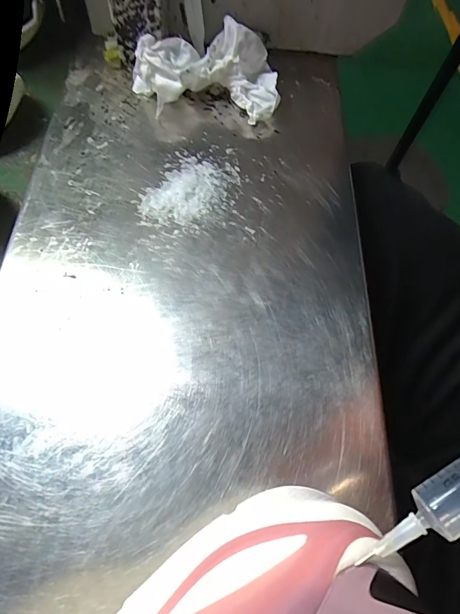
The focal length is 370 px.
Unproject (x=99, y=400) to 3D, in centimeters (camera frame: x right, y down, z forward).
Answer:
(-7.2, 5.1, 20.6)

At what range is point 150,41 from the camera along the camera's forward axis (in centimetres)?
30.0

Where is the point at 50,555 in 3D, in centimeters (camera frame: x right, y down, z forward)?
(-8.3, 11.6, 17.4)

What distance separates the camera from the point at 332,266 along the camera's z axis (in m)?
0.253

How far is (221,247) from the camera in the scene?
0.253 m

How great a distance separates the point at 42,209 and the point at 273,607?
25.9cm

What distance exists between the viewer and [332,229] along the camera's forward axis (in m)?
0.268

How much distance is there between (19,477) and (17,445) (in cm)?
1.6

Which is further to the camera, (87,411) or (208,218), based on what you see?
(208,218)

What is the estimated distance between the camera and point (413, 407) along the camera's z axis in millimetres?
345

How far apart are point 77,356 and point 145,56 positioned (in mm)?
230

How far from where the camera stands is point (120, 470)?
19.1 cm

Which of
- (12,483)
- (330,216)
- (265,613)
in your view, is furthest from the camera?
(330,216)

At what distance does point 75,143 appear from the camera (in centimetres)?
28.7

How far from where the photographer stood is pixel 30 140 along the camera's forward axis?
12.76 inches

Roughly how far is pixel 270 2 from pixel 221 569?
1.294 ft

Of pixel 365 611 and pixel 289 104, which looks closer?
pixel 365 611

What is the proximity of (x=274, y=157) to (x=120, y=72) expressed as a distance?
15.8cm

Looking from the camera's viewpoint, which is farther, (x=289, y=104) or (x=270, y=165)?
(x=289, y=104)

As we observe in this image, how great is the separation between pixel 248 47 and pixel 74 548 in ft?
1.152

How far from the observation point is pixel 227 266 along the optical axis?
0.247 meters

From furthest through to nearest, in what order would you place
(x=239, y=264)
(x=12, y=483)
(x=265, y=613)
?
1. (x=239, y=264)
2. (x=12, y=483)
3. (x=265, y=613)

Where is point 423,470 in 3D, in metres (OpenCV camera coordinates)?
(0.175, 0.148, 0.339)
